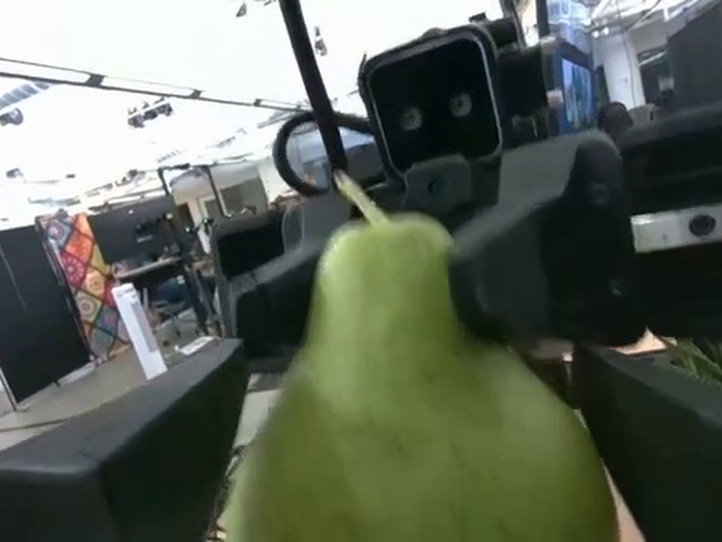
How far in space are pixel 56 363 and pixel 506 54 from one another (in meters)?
5.070

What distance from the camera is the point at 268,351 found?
0.355ft

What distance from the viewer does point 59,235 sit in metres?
4.382

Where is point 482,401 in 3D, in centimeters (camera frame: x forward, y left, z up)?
(7.8, -1.9, -2.1)

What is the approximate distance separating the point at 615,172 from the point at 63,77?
372.8cm

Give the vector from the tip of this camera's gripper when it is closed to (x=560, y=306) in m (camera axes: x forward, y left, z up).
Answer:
(0.005, -0.036, 0.012)

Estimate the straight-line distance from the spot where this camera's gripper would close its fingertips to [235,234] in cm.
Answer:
10.4

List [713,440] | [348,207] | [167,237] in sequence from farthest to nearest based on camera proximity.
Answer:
[167,237]
[348,207]
[713,440]

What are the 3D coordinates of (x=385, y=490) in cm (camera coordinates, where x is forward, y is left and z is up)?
(7.4, -0.4, -3.4)

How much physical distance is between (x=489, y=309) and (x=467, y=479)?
0.097 feet

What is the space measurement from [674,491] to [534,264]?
0.165 ft

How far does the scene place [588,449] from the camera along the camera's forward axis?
8.2 cm

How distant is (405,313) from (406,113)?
0.118 meters

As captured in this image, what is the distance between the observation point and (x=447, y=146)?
7.12 inches

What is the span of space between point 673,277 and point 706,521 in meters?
0.088

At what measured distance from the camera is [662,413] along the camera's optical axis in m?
0.077

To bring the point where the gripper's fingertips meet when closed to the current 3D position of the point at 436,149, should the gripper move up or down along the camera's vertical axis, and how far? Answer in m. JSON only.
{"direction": "up", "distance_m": 0.065}

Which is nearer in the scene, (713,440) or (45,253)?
(713,440)

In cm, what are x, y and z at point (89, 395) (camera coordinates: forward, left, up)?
(393.2, 219.3, -100.4)

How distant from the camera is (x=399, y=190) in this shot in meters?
0.179

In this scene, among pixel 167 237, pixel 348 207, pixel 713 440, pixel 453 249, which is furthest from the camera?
pixel 167 237

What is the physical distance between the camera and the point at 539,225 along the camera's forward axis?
0.373 feet

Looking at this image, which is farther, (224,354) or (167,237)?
(167,237)

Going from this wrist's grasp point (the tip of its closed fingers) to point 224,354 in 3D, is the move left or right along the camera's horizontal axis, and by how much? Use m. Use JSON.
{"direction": "left", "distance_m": 0.038}

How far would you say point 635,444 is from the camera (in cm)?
8.4

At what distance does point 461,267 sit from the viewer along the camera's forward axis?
86 millimetres

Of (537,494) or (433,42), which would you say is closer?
(537,494)
